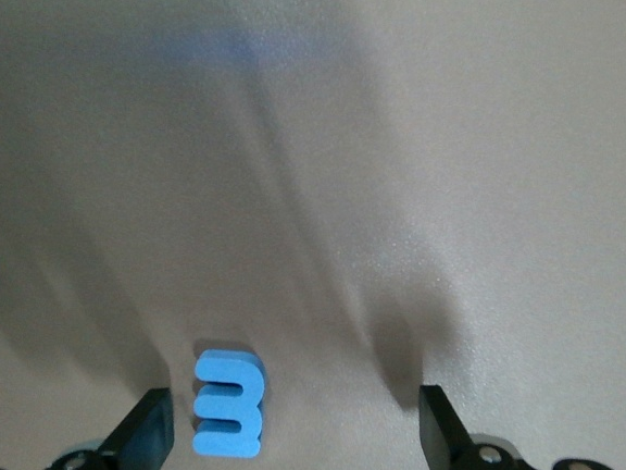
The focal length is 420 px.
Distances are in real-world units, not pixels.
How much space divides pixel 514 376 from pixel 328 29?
0.140 metres

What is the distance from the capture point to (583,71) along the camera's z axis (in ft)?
0.459

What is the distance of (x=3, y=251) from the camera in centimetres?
14.8

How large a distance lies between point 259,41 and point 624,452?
0.663 feet

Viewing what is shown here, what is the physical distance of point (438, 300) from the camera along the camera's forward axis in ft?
0.491

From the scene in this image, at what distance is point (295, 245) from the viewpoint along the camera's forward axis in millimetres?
148

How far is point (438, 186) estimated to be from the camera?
0.475 ft

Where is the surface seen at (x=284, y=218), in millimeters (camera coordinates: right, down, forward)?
(-10, -6, 147)

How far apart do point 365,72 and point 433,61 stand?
23 millimetres

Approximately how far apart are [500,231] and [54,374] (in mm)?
168

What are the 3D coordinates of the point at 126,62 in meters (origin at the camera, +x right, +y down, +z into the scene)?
(-0.062, -0.057, 0.141)

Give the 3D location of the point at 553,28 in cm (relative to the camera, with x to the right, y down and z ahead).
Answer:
(8.1, -6.9, 13.8)

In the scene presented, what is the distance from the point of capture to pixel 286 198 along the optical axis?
146 mm

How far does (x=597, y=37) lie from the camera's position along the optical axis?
13.9 centimetres

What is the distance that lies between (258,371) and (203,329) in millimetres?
25

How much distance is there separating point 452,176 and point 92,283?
13.1cm

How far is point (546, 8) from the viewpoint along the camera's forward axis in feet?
0.452

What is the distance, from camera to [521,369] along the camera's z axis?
153 millimetres
